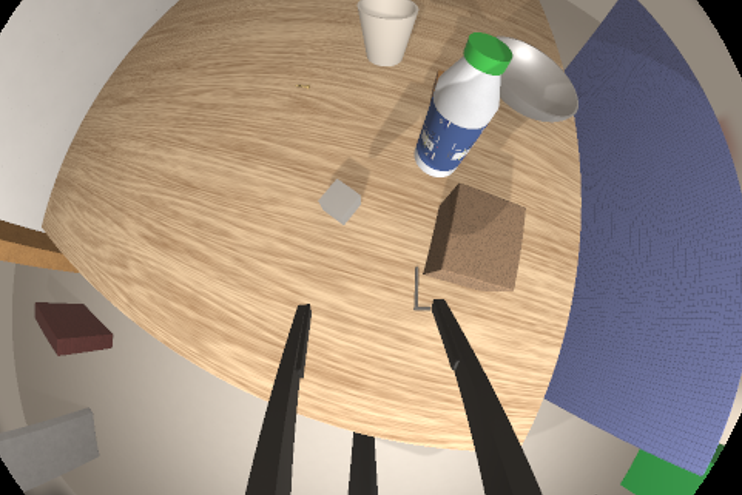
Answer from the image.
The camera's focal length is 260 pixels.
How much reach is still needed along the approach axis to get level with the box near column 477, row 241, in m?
Around 0.058 m to go.
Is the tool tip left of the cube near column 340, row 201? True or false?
False
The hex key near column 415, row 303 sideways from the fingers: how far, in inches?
For the hex key near column 415, row 303: 1.9 in right.
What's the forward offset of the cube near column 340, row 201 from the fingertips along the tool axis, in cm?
11.8 cm from the fingertips.
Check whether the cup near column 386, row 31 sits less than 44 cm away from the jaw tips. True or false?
True
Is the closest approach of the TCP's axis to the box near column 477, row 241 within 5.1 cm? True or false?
False
